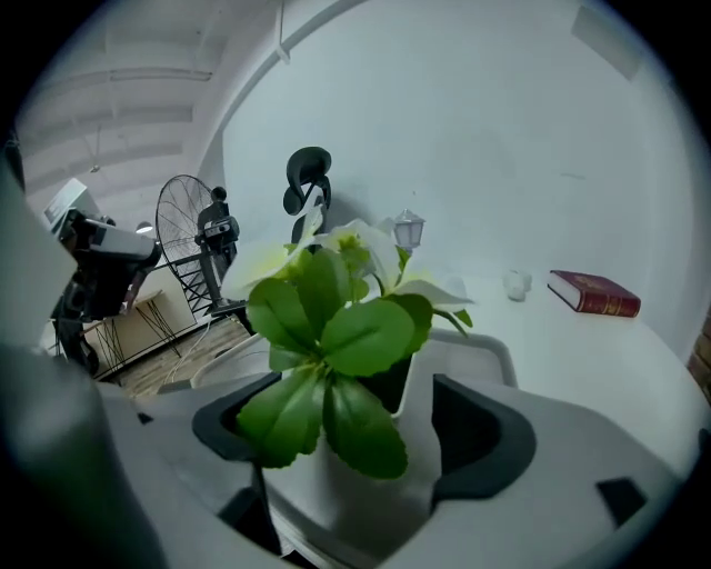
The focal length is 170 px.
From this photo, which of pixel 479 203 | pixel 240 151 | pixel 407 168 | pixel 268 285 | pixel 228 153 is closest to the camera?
pixel 268 285

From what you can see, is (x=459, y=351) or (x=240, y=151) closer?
(x=459, y=351)

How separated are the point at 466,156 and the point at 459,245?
0.833 feet

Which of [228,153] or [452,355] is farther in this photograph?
[228,153]

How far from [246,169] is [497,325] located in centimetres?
147.8

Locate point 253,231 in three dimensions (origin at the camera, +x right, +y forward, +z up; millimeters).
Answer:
(-715, 1045, 390)

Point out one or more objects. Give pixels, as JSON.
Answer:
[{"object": "pot", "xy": [333, 468]}]

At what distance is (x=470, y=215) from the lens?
39.0cm

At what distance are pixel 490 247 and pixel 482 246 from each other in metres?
0.022

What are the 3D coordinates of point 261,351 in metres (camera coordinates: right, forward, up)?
(-0.125, 0.199, -0.087)

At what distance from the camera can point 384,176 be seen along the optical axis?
0.485 meters

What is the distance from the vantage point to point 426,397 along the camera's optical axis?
0.127 meters

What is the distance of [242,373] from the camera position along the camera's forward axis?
0.162 meters

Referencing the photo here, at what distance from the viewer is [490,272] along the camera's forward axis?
40.2 centimetres

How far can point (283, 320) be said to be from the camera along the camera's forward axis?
0.301ft

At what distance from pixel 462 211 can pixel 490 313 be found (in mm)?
301

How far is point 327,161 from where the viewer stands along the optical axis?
42.4 centimetres

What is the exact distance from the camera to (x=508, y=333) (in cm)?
20.2
